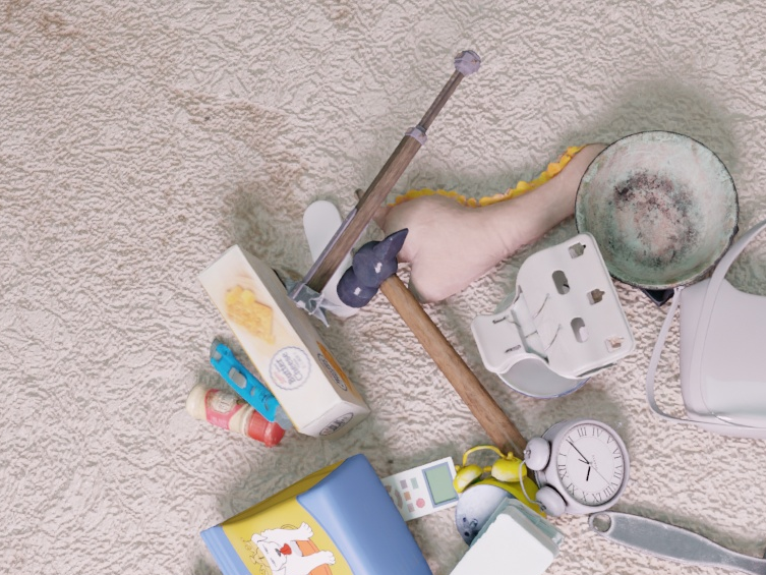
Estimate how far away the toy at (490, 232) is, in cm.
98.4
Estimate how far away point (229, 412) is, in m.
0.99
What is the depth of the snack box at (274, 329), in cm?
98.3
